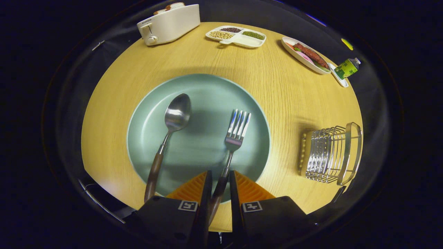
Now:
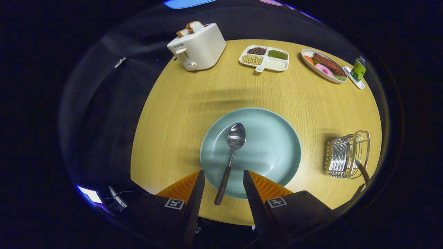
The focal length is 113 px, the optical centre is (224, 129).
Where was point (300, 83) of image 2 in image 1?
[273, 62]
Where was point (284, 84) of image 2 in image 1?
[253, 60]
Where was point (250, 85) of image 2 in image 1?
[209, 57]
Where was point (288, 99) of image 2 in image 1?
[255, 75]
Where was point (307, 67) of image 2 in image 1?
[285, 51]
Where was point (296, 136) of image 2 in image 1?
[264, 119]
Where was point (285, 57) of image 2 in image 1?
[261, 38]
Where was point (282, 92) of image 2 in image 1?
[249, 67]
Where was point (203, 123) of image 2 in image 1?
[143, 99]
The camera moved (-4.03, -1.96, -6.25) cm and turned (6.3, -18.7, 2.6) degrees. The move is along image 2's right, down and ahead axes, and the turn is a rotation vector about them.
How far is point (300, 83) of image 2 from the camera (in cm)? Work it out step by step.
In image 1: (273, 62)
Lens distortion: too large to triangulate
Estimated depth ≈ 24.0 cm
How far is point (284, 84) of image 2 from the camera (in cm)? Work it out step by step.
In image 1: (253, 60)
Lens distortion: too large to triangulate
Estimated depth ≈ 25.2 cm
